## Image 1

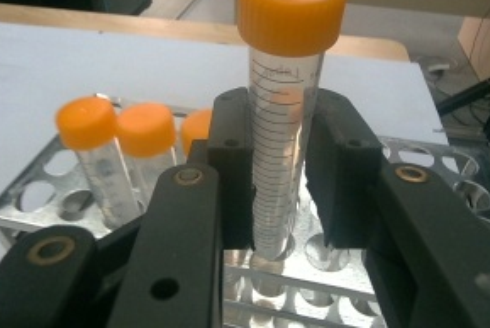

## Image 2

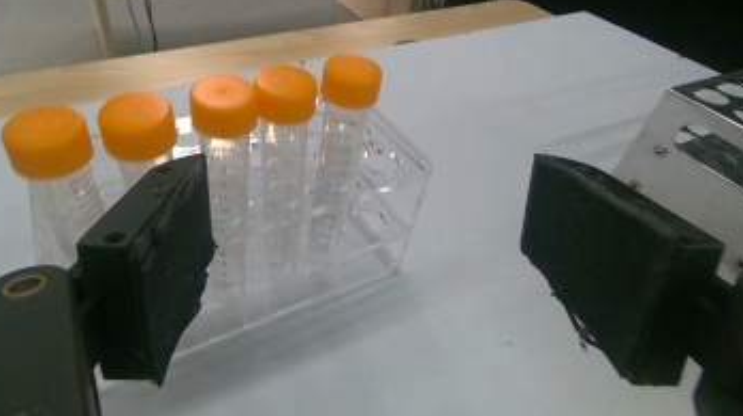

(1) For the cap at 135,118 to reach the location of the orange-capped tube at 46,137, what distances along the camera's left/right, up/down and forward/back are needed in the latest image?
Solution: Left by 0.020 m, down by 0.006 m, back by 0.009 m.
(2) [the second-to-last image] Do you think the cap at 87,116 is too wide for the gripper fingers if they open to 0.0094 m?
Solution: Yes.
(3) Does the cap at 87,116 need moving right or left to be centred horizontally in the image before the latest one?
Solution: Right.
